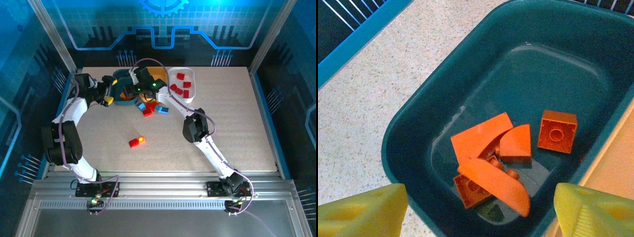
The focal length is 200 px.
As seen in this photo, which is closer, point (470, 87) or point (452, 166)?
point (452, 166)

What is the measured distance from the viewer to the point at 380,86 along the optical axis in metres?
0.314

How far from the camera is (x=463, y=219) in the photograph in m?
0.181

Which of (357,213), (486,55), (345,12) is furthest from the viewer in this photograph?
(345,12)

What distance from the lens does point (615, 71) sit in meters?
0.199

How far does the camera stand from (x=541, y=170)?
19.5cm

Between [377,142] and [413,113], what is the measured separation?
10.4 centimetres

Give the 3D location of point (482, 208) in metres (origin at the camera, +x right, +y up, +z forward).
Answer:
(0.007, -0.091, 0.194)

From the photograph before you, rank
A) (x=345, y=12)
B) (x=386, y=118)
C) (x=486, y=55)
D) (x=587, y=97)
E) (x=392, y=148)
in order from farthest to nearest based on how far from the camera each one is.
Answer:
(x=345, y=12) → (x=386, y=118) → (x=486, y=55) → (x=587, y=97) → (x=392, y=148)

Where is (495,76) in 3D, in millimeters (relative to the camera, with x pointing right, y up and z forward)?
(26, 56, 259)

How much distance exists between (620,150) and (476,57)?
7.16 inches

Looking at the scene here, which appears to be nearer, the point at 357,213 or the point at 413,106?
the point at 357,213

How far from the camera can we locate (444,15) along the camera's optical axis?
1.132ft

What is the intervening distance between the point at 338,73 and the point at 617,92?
0.427 m

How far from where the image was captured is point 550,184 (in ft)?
0.602

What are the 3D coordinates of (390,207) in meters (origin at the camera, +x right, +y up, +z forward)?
(-0.034, -0.036, 0.077)

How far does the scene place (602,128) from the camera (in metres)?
0.145

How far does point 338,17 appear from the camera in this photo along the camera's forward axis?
388 mm

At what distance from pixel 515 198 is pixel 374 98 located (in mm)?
264

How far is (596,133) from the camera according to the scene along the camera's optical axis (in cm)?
15.2

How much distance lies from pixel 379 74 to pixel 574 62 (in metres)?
0.294

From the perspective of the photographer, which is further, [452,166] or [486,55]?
[486,55]

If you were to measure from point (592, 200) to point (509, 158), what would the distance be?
0.389 feet
